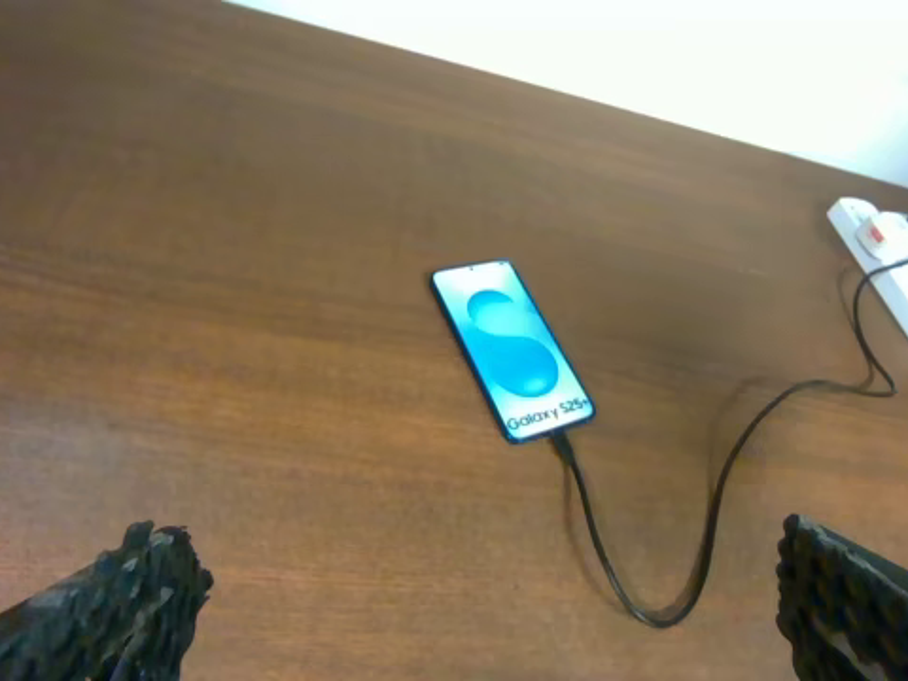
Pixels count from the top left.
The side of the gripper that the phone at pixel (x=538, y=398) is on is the right.
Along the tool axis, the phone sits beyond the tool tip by 32 cm.
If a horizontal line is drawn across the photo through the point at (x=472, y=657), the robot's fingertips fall above it.
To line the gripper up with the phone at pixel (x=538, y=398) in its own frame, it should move 3 cm right and 16 cm down.
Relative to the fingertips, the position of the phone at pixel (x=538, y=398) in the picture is higher.
